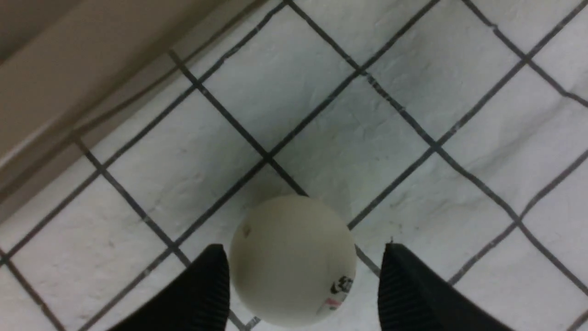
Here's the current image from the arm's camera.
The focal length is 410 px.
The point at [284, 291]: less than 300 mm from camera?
Yes
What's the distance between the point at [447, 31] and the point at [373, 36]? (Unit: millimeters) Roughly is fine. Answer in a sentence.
It's about 27 mm.
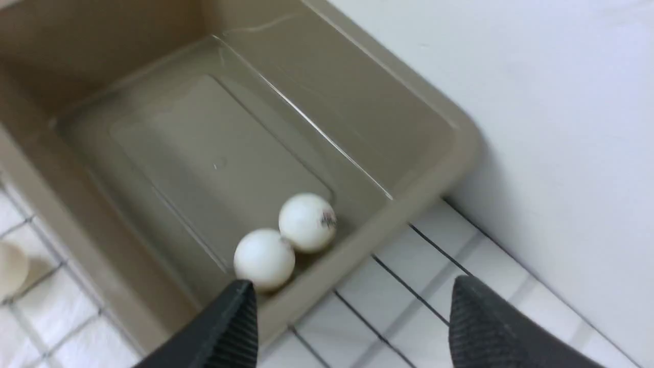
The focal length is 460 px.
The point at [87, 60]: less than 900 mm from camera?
Yes
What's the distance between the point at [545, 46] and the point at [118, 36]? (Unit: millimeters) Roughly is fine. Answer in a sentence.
It's about 314 mm.
